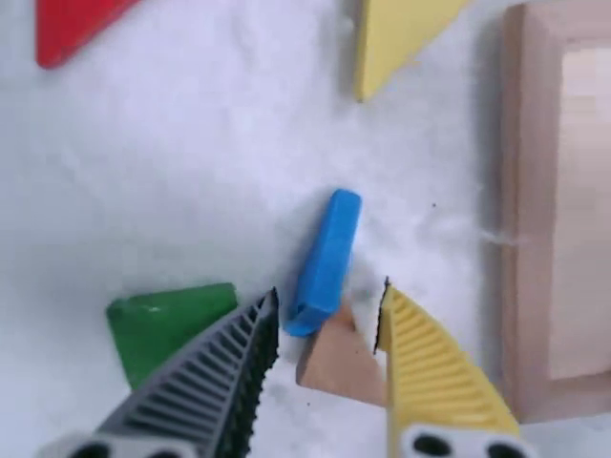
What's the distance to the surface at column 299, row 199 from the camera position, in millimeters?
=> Maybe 118 millimeters.
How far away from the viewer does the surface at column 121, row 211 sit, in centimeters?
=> Approximately 11.8 centimeters.
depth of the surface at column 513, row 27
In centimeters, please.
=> The surface at column 513, row 27 sits about 10.2 centimeters away.
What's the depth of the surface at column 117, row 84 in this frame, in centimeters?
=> Maybe 10.7 centimeters.
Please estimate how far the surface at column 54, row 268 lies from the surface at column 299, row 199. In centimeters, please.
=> Around 7.3 centimeters.
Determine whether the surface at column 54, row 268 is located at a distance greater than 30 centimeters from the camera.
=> No
